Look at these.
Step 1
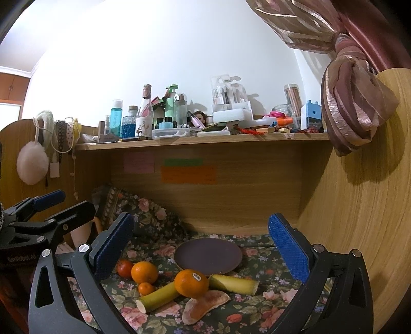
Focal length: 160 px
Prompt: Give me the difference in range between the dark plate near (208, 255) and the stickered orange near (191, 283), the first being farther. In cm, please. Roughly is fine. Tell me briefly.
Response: 19 cm farther.

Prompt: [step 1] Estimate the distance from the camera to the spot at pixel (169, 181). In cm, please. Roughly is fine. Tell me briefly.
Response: The spot at pixel (169, 181) sits about 58 cm away.

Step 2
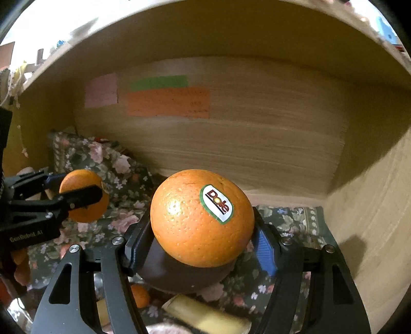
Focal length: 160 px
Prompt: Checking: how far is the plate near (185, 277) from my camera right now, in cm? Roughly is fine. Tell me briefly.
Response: About 20 cm.

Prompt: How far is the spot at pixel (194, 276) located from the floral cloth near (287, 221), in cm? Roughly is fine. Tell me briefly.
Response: They're about 23 cm apart.

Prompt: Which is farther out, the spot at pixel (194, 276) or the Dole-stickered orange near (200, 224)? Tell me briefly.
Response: Farther: the spot at pixel (194, 276)

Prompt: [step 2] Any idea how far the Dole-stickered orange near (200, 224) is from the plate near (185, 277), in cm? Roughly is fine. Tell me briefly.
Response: approx 19 cm

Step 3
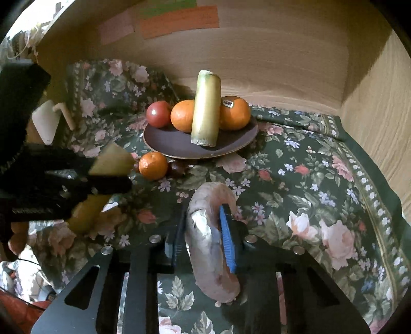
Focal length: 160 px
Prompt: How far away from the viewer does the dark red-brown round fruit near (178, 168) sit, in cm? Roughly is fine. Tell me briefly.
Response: That's 21 cm.

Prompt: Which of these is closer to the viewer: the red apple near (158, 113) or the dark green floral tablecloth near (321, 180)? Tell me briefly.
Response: The dark green floral tablecloth is in front.

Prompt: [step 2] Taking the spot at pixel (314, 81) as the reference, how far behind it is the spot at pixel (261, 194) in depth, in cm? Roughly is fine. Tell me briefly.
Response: Around 15 cm deeper.

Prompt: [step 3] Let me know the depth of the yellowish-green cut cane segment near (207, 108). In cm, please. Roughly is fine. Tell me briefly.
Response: That's 21 cm.

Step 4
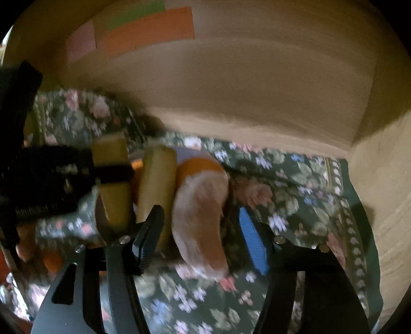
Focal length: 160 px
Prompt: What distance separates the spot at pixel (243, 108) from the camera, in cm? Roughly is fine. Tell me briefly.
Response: It's roughly 25 cm from the lens.

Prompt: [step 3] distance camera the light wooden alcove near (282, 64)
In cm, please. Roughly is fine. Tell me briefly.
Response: Maybe 26 cm.

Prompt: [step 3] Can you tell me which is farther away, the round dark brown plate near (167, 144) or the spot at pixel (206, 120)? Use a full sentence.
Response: The farther one is the round dark brown plate near (167, 144).

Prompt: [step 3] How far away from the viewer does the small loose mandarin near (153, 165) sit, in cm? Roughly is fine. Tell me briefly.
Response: Depth: 18 cm.

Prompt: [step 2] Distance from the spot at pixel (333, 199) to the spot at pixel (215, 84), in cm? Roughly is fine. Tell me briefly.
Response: approx 36 cm

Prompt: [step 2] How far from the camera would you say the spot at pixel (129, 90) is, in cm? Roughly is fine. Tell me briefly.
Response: Around 32 cm.

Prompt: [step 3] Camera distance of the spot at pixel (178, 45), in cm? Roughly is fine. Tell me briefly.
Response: Roughly 30 cm from the viewpoint.

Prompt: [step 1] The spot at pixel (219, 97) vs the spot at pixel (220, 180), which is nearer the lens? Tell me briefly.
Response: Looks like the spot at pixel (219, 97).

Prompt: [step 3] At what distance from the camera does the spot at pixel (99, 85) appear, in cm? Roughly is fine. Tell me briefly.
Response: Looks like 30 cm.

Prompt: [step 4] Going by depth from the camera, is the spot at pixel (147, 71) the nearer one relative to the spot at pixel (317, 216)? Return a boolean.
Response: False

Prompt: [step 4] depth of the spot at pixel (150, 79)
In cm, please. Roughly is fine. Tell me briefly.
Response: Approximately 26 cm.

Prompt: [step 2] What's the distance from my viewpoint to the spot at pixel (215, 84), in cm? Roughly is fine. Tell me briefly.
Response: Somewhere near 27 cm.

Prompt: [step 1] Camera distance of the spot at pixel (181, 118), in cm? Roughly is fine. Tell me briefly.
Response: 44 cm, roughly.

